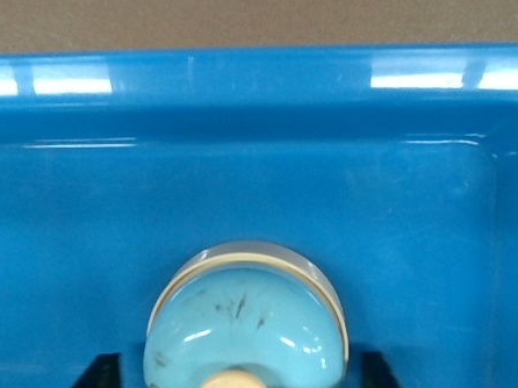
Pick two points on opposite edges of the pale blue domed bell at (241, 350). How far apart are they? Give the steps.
True size ≈ 5.8 cm
Opposite edges: (149, 320), (342, 385)
Size in pixels = √((342 − 149)² + (385 − 320)²) = 204 px
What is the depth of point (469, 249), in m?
0.143
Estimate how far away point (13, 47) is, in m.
0.146
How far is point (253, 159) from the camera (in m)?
0.144
